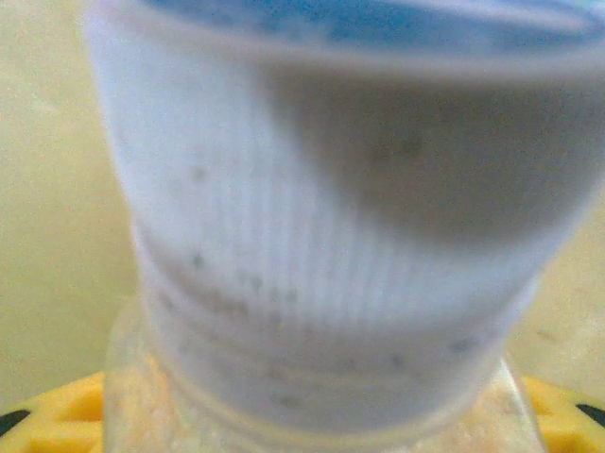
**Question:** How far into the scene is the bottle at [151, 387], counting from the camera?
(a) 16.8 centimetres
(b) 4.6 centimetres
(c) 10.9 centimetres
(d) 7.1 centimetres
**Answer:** (d)

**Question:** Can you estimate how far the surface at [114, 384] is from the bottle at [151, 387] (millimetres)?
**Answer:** 7 millimetres

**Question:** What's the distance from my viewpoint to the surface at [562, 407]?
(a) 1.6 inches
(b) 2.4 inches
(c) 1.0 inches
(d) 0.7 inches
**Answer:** (b)

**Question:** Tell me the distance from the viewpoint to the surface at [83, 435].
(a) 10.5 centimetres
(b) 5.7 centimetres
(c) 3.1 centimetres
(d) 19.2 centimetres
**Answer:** (b)

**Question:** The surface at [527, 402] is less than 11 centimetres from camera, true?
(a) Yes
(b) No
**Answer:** (a)

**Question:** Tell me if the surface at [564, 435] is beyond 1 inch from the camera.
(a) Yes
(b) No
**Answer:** (a)

